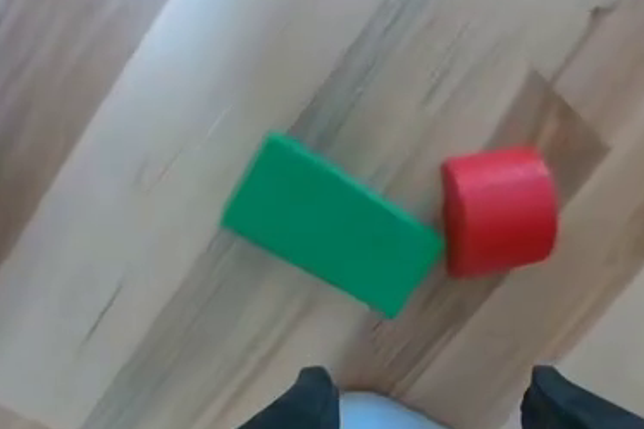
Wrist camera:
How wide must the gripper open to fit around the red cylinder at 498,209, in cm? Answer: around 3.3 cm
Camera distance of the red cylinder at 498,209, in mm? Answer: around 161 mm
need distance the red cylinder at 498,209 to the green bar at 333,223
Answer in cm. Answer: around 4.8 cm
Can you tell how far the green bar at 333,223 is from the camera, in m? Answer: around 0.158 m
